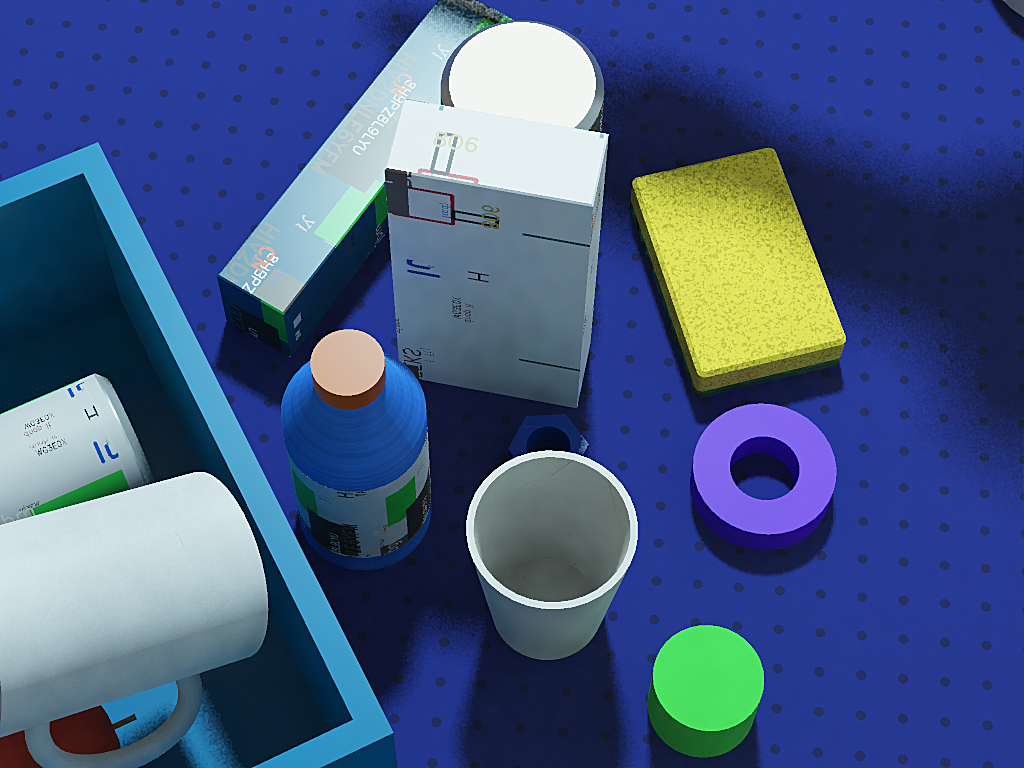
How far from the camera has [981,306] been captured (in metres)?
1.11

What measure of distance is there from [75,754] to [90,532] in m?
0.10

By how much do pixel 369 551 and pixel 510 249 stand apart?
0.16m

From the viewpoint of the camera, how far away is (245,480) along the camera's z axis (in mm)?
932

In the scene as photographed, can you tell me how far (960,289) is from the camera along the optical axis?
3.648 feet

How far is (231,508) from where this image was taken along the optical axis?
90.6 cm

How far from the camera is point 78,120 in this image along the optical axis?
115.0 centimetres

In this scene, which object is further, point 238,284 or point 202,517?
point 238,284

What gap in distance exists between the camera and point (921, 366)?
1093 mm

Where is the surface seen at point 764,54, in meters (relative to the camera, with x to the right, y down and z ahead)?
(0.129, -0.168, 1.172)

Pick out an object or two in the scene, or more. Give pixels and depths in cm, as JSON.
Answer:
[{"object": "bottle", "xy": [358, 452], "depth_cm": 94.5}, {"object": "box", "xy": [494, 249], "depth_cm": 96.2}]

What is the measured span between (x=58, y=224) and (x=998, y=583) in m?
0.45

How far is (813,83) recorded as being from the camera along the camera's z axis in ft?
3.82

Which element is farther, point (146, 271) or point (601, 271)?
point (601, 271)

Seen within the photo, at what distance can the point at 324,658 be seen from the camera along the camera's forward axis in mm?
899

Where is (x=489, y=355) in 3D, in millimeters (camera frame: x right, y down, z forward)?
(-10, -13, 1050)

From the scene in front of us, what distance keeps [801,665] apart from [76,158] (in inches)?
15.38

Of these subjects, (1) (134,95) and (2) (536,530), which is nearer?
(2) (536,530)
